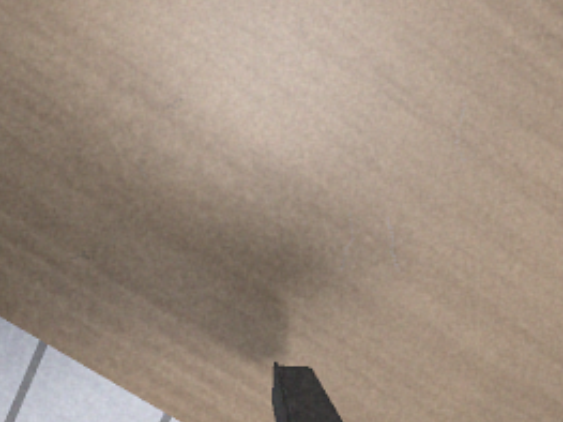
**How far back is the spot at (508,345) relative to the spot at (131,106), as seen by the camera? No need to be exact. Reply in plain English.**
From the viewpoint, the spot at (508,345) is farther than the spot at (131,106) by approximately 3 cm.

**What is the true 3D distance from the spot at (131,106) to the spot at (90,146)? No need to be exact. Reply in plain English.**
The Euclidean distance from the spot at (131,106) to the spot at (90,146) measures 1 cm.

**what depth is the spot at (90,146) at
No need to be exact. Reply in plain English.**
Looking through the camera, the spot at (90,146) is about 12 cm away.

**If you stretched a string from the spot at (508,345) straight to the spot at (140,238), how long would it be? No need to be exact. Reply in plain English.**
The distance separating the spot at (508,345) and the spot at (140,238) is roughly 8 cm.

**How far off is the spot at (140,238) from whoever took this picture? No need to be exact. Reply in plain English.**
The photo places the spot at (140,238) at a depth of 13 cm.

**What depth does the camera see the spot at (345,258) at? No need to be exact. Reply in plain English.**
The camera is separated from the spot at (345,258) by 14 cm.

